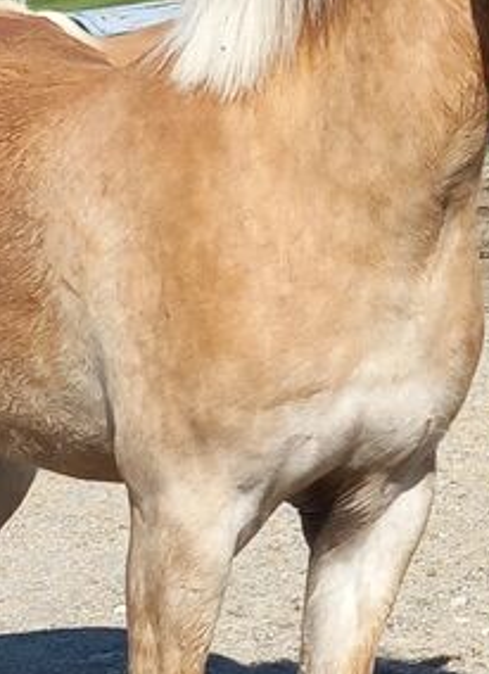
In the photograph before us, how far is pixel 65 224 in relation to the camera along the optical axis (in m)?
2.84

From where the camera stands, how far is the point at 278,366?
8.34ft

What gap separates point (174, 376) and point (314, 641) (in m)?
0.67

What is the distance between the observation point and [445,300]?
2678 mm

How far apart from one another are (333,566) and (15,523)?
3.68m

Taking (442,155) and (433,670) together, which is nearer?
(442,155)

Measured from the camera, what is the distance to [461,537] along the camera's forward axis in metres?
5.55

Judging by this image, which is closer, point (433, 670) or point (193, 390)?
point (193, 390)

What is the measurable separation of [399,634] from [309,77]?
2597 mm

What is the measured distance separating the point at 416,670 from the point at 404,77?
7.96ft

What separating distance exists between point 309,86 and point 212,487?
0.69 meters

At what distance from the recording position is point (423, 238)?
2.63 m

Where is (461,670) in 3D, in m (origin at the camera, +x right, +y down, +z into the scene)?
(0.63, 0.96, 4.50)

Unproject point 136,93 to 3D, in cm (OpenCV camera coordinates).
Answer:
(-20, -44, 286)

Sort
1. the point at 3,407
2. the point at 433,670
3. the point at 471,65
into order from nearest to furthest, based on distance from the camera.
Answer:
the point at 471,65 → the point at 3,407 → the point at 433,670

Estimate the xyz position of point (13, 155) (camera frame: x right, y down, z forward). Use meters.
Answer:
(-0.45, -0.35, 3.06)

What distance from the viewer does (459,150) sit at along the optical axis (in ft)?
8.52

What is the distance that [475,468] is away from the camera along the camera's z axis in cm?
626

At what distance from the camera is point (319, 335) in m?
2.55

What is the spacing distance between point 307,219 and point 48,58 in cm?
119

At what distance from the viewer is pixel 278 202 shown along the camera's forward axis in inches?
102

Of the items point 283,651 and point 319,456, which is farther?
point 283,651

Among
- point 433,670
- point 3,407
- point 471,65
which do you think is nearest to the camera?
point 471,65
